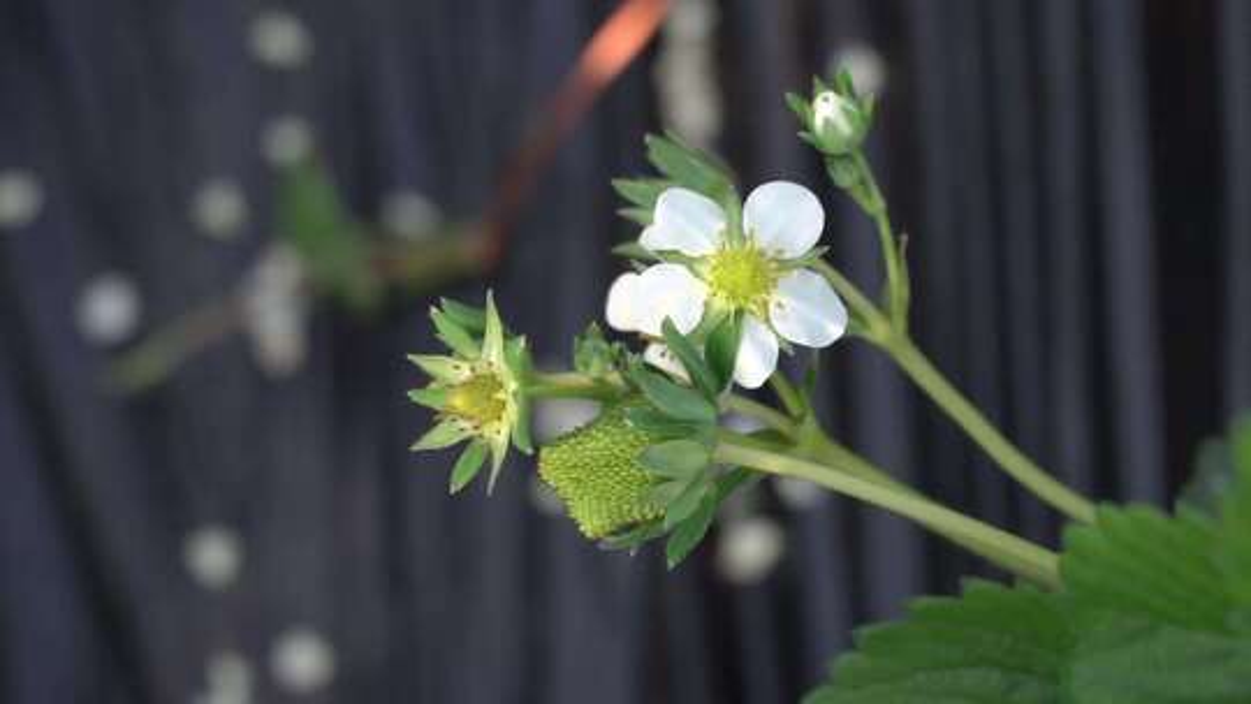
The white strawberry flower — depth?
A) 0.583 metres
B) 0.313 metres
C) 0.168 metres
D) 0.090 metres
Answer: B
What's the white strawberry flower's width?
A) 0.046 metres
B) 0.025 metres
C) 0.161 metres
D) 0.086 metres
Answer: B
Grasp planning: width of the unripe green strawberry?
Answer: 0.013 metres
Tell me how wide the white petal at (684,223) is.
Answer: 0.010 metres
Give me the range from the camera to the unripe green strawberry.
A) 0.497 metres
B) 0.291 metres
C) 0.852 metres
Answer: B
Could you estimate how far the white petal at (684,223) is from the camera?
A) 0.168 metres
B) 0.581 metres
C) 0.312 metres
Answer: C
